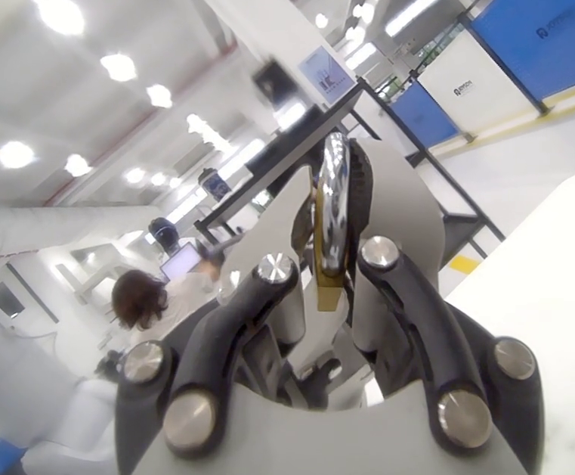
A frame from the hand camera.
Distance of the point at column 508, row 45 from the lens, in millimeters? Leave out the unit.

2332

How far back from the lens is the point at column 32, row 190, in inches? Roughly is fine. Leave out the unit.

187

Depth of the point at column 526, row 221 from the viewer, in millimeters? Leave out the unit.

606

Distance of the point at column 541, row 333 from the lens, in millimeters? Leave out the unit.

403

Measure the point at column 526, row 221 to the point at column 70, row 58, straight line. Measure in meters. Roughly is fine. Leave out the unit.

4.01

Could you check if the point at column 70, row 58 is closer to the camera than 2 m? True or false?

false

